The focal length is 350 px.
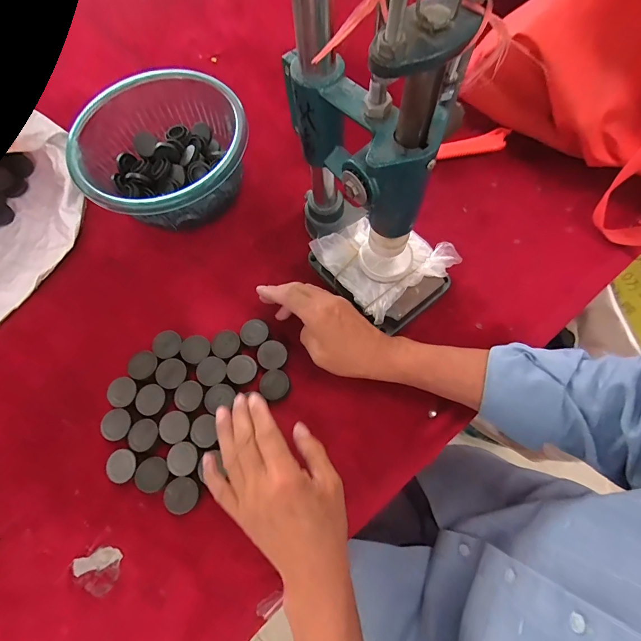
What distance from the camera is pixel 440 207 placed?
0.471 metres

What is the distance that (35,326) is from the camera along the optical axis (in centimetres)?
43.3

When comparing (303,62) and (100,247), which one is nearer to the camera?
(303,62)

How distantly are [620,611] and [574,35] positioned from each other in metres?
0.552

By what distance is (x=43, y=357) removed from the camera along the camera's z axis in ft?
1.368

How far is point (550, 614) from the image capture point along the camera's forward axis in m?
0.250

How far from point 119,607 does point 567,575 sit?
0.387 m

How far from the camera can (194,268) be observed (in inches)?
17.92

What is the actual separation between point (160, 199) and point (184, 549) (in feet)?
1.184

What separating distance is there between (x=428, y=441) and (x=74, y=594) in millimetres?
374

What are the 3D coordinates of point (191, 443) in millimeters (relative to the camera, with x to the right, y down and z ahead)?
(-134, 128, 365)

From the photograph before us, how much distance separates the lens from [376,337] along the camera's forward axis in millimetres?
353

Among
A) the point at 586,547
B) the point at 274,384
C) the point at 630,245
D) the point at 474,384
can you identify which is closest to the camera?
the point at 586,547

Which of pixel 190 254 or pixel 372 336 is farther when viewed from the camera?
pixel 190 254

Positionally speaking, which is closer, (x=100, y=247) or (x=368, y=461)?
(x=368, y=461)

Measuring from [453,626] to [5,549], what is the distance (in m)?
0.450

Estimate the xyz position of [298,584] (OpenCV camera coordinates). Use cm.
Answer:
(-1.7, 20.3, 27.0)

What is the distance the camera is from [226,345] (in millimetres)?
400

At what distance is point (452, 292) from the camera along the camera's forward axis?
417mm

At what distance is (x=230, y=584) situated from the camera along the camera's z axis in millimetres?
332

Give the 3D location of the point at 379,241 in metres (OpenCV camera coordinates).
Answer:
(0.057, -0.077, 0.339)

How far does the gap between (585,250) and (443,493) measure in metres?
0.361

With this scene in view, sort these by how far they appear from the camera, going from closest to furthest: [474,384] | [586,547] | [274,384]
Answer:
1. [586,547]
2. [474,384]
3. [274,384]
